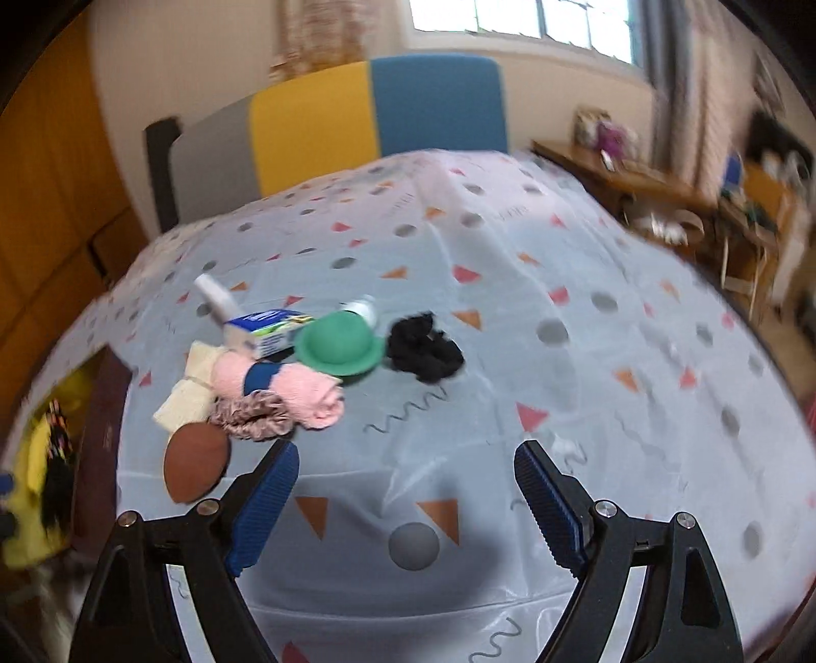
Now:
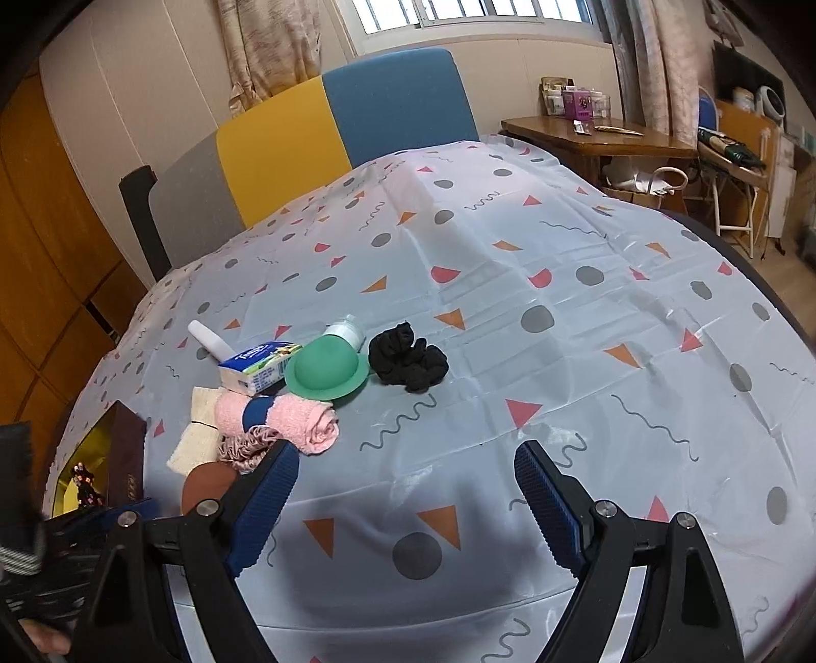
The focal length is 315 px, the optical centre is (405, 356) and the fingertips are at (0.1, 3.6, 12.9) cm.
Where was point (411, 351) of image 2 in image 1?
[428, 342]
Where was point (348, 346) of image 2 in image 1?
[365, 325]
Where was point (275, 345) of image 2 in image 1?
[286, 313]
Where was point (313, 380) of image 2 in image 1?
[326, 353]
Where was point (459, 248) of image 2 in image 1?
[484, 252]
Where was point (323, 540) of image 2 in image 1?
[314, 519]
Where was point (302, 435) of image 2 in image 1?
[306, 407]
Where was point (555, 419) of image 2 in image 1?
[561, 429]
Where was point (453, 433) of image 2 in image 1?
[461, 428]
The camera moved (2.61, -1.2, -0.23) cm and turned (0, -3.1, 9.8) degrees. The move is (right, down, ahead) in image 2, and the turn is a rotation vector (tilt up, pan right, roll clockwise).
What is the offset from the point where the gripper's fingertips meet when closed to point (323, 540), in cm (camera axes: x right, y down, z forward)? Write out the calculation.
In image 1: (314, 519)
Lens distortion: too large to triangulate
Depth ≈ 18.7 cm
Right of the camera ≈ -5.8 cm
Down from the camera ≈ 12.8 cm
Offset = (right, down, depth) - fingertips = (-5.8, 12.8, 18.7) - (0.1, 3.6, 12.9) = (-5.9, 9.2, 5.8) cm
Would closing now pinch that exact spot? no
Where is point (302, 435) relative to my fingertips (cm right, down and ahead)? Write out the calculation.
In image 1: (306, 407)
Lens distortion: too large to triangulate
Depth ≈ 22.2 cm
Right of the camera ≈ -7.8 cm
Down from the camera ≈ 5.9 cm
Offset = (right, down, depth) - fingertips = (-7.8, 5.9, 22.2) - (0.1, 3.6, 12.9) = (-7.9, 2.3, 9.3) cm
Would closing now pinch that exact spot? no
